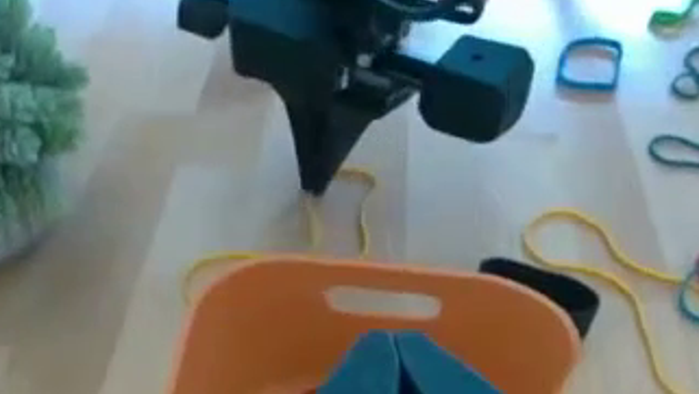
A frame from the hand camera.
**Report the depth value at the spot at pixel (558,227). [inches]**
around 16.1 inches

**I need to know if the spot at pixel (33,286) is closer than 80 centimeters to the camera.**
yep

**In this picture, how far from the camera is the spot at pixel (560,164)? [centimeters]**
around 44.7 centimeters

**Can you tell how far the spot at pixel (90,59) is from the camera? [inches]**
around 19.7 inches

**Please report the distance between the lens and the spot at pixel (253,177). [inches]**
around 16.6 inches

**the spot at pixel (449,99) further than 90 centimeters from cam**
nope

